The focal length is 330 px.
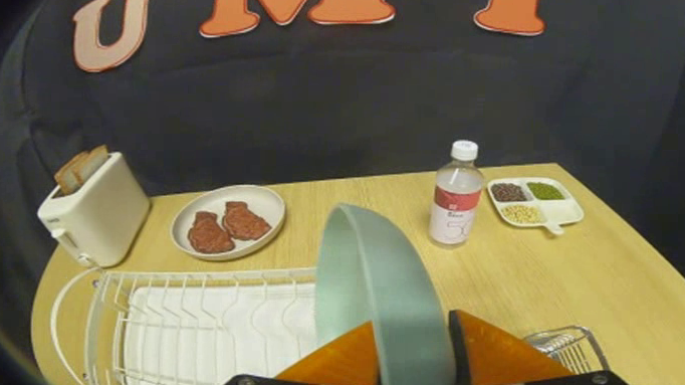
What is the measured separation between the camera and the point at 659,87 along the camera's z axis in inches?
18.66

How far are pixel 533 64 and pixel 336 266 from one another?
0.618 metres

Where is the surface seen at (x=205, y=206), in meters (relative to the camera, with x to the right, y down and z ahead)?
(-0.250, 0.026, 0.559)

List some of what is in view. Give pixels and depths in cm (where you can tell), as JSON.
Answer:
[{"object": "pale green round plate", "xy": [381, 300], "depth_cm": 9.6}, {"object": "white wire dish rack", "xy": [164, 332]}, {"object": "wooden table", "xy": [565, 280], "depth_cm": 35.5}]

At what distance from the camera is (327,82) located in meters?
0.595

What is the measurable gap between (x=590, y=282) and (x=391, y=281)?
41.4 cm

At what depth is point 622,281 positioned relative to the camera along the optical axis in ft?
1.067

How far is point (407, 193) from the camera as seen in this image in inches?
22.58

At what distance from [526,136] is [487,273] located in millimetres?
436

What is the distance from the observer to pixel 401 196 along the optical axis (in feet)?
1.866

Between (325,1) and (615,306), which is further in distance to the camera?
(325,1)

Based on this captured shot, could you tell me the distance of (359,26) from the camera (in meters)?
0.525

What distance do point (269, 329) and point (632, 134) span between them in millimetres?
905

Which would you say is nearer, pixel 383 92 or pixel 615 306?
pixel 615 306

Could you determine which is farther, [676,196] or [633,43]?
[676,196]

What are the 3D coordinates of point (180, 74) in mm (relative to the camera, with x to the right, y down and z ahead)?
(-343, -268, 572)

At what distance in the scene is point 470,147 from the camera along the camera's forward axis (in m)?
0.360

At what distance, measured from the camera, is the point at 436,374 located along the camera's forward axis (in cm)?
8.0
